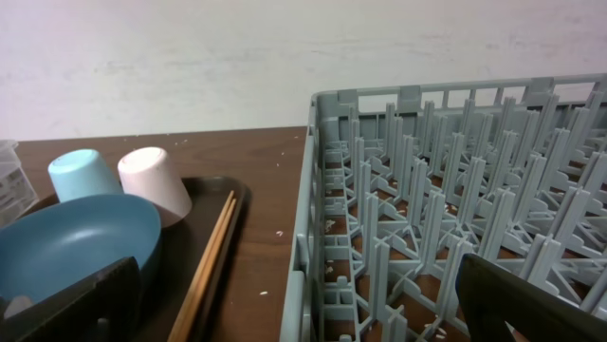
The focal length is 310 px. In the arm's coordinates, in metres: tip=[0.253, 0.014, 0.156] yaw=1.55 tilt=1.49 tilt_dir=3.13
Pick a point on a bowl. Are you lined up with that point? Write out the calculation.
Bowl: pixel (96, 229)
Spot straight below the gripper: below the picture
Error right in the picture ≈ -0.260 m
Error up in the picture ≈ 0.213 m
Picture right, in the arm's axes = (cos(yaw), sin(yaw)) = (cos(1.55), sin(1.55)) = (0.021, 1.000)
Picture up, in the arm's axes = (-sin(yaw), cos(yaw)) = (-1.000, 0.021)
Move = error right · picture right + error up · picture up = -0.260 · (0.021, 1.000) + 0.213 · (-1.000, 0.021) = (-0.218, -0.256) m
New position = tip + move = (0.253, 0.014) + (-0.218, -0.256) = (0.035, -0.242) m
Distance to move = √((-0.218)² + (-0.256)²) = 0.336 m
Lined up (within 0.02 m)? 0.336 ≥ 0.02, so no
